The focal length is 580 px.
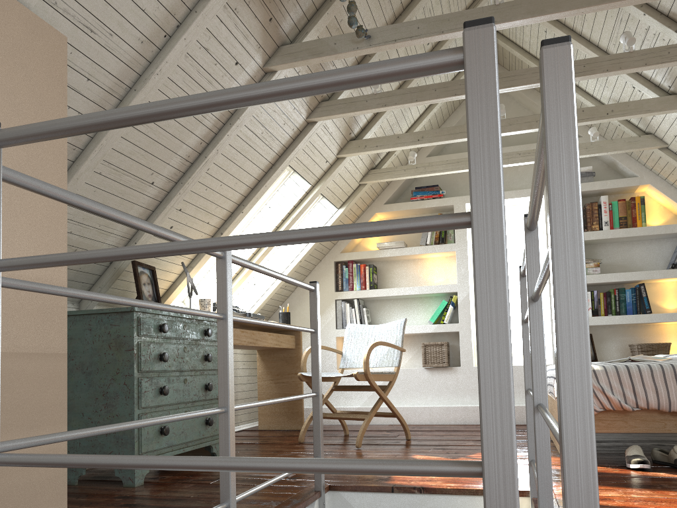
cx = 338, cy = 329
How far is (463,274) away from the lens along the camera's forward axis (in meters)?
4.70

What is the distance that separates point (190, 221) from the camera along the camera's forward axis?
3180 mm

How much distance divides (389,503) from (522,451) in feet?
3.64

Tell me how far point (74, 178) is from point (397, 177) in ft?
8.46

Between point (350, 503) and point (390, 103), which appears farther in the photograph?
point (390, 103)

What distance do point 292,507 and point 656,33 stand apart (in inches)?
116

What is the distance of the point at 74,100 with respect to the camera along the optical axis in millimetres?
2099

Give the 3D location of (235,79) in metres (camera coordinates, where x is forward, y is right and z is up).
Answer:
(2.63, -0.46, 1.13)

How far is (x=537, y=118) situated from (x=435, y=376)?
82.3 inches

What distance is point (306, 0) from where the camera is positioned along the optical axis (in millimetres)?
2590

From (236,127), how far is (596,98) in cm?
265

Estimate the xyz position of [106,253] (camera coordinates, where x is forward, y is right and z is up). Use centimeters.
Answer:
(70, -28, 9)

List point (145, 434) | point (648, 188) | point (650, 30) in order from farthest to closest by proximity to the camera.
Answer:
point (648, 188)
point (650, 30)
point (145, 434)

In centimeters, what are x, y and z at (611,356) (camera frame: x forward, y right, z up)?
(454, 213, -21)

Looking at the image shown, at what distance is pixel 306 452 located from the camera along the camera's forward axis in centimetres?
332

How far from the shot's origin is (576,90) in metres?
4.06

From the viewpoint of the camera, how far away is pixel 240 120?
2798mm

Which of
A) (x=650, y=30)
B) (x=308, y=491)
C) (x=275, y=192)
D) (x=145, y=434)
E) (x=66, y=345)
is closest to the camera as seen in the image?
(x=66, y=345)

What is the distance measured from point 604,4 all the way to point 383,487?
2102mm

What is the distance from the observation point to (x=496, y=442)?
56 cm

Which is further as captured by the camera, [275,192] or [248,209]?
[275,192]

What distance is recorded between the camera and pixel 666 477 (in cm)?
232

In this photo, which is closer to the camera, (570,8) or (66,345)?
(66,345)
